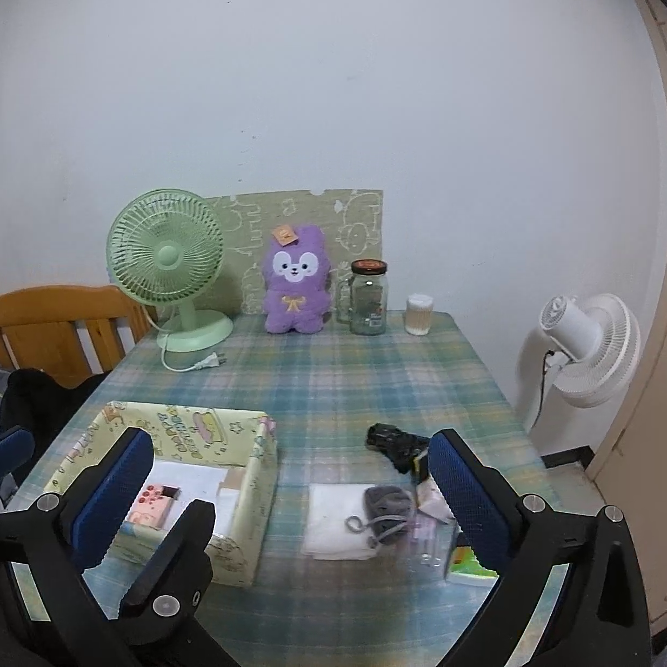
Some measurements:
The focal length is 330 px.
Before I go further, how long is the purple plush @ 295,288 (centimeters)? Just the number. 21.3
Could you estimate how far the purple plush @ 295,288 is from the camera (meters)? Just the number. 0.653
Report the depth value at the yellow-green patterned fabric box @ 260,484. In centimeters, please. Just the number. 28.0
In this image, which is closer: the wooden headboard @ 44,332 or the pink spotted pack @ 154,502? pink spotted pack
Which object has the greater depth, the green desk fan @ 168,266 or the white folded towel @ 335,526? green desk fan
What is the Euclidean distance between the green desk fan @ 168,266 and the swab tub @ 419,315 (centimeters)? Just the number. 48.1
